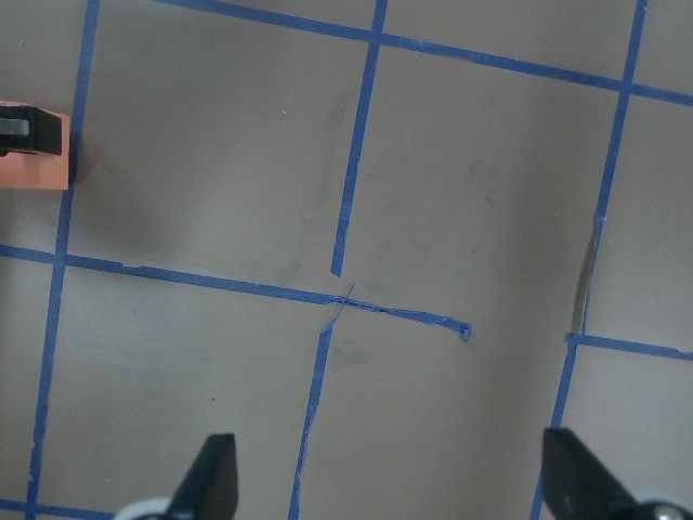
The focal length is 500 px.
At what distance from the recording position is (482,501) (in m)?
0.50

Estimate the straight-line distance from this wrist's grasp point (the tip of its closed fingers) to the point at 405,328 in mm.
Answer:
318

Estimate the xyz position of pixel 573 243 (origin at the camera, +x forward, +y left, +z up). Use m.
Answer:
(0.477, -0.212, 0.016)

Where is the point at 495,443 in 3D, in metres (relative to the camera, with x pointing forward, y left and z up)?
(0.494, -0.144, -0.180)

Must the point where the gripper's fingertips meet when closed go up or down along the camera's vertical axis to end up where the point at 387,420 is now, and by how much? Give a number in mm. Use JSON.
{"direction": "down", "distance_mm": 97}

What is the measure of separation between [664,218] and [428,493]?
0.35 m

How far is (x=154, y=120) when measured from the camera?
0.44m

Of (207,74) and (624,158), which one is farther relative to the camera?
(624,158)

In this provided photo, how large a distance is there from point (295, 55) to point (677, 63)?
35.3cm

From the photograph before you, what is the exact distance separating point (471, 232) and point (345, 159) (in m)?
0.13

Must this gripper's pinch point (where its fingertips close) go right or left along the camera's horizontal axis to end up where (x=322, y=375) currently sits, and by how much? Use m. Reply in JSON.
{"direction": "left", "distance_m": 0.037}

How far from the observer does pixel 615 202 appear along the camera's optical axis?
475 millimetres

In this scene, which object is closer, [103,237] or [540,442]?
[103,237]

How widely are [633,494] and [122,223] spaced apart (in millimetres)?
565

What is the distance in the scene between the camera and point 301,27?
44.1cm

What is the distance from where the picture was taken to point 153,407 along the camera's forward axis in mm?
471

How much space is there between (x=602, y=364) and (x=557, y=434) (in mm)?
404

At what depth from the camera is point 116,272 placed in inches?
17.89

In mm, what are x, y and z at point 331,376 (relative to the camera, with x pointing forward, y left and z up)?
(477, 16, -110)

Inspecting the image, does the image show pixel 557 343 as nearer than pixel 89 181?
No

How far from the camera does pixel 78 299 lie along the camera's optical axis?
1.493 ft

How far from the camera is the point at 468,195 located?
0.47 meters

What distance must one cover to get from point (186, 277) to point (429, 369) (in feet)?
0.80

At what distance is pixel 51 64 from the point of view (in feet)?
1.41

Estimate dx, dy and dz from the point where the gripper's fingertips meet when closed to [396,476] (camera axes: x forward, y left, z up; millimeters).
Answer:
(331, -35, -153)
